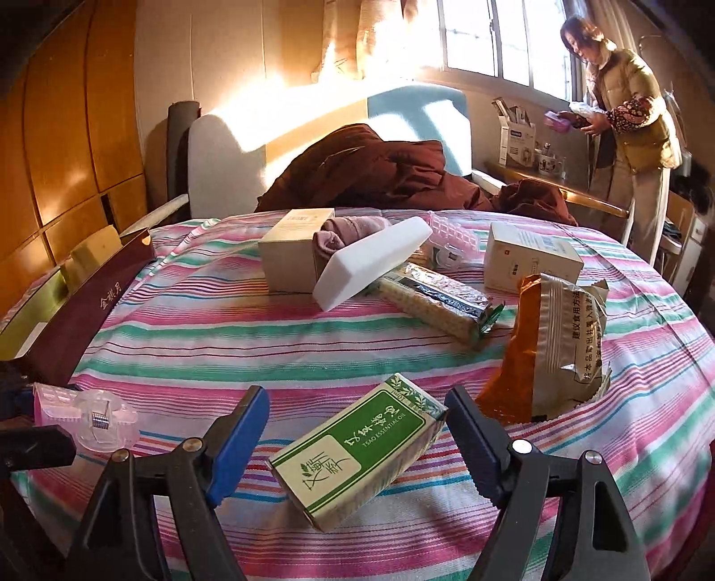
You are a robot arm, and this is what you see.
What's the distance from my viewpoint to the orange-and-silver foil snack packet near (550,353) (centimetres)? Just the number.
12.2
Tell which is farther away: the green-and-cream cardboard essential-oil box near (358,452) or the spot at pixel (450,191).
spot at pixel (450,191)
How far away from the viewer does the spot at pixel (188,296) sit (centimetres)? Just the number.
23.9
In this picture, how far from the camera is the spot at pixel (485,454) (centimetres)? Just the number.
7.0
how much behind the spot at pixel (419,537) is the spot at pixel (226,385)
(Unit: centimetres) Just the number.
7.4
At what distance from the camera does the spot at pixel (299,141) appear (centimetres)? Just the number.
83.4
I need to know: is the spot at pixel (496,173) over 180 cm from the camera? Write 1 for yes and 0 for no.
0
